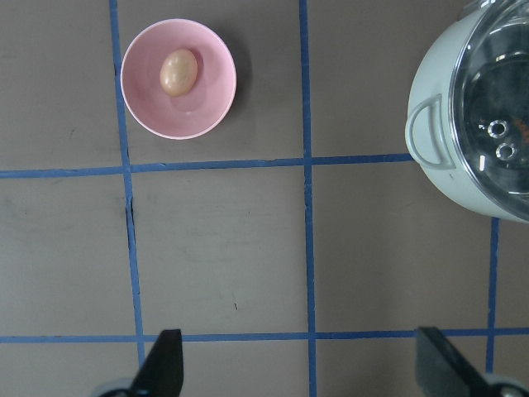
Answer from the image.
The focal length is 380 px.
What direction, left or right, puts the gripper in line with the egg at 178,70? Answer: left
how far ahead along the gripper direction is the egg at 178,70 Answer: 316 millimeters
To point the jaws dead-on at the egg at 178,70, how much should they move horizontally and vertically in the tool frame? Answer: left by 117 millimeters, up by 179 millimeters
